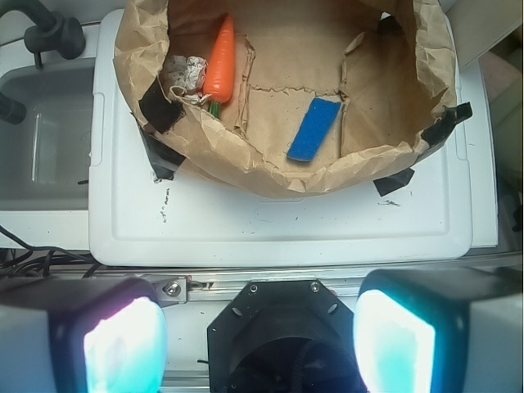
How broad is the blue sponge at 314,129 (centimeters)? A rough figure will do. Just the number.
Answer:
3
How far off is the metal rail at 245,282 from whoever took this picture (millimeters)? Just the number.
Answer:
280
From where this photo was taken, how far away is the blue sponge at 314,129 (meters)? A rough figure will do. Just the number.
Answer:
0.27
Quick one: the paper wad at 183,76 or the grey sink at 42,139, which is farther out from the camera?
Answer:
grey sink
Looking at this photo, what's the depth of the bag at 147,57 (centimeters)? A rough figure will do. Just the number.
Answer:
18
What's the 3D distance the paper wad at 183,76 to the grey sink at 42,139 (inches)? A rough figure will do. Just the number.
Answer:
10
